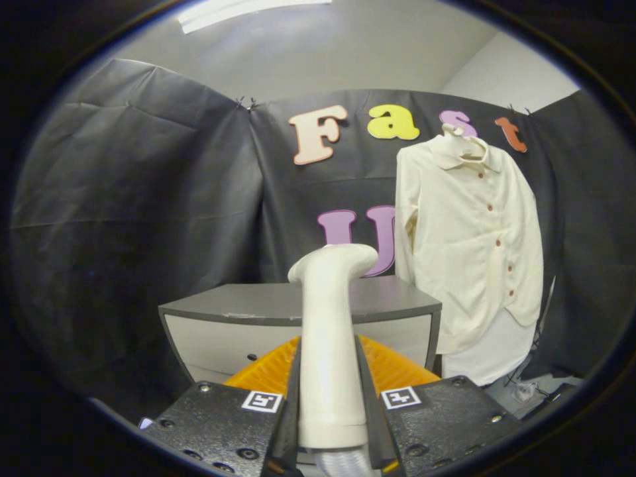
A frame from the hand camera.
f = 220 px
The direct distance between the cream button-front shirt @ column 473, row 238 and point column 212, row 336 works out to 59.0 cm.
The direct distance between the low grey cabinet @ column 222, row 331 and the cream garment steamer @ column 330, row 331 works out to 28.3 cm.
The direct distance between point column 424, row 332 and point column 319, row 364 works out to 25.9 cm.
